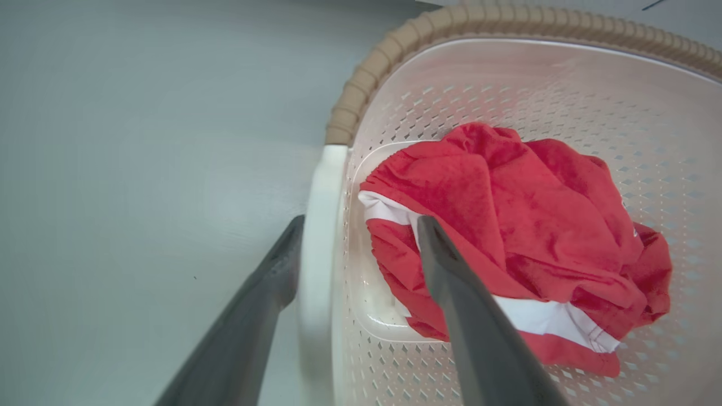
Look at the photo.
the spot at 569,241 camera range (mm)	170
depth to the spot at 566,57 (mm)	137
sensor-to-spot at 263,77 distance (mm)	242
